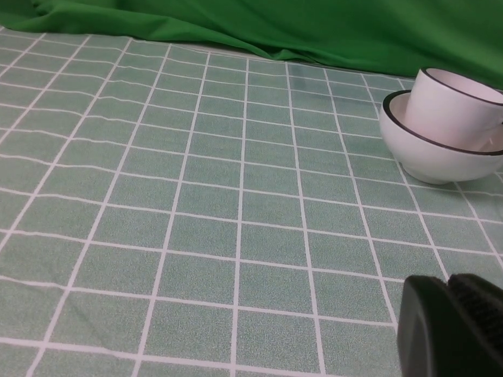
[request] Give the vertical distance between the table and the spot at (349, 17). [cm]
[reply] 5.9cm
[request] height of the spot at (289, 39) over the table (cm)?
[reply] 2.2cm
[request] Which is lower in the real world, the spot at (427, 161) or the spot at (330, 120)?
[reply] The spot at (330, 120)
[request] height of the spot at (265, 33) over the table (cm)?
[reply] 2.4cm
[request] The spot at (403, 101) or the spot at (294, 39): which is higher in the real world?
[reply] The spot at (403, 101)
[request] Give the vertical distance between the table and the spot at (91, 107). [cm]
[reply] 0.0cm
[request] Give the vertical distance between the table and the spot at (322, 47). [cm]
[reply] 1.9cm
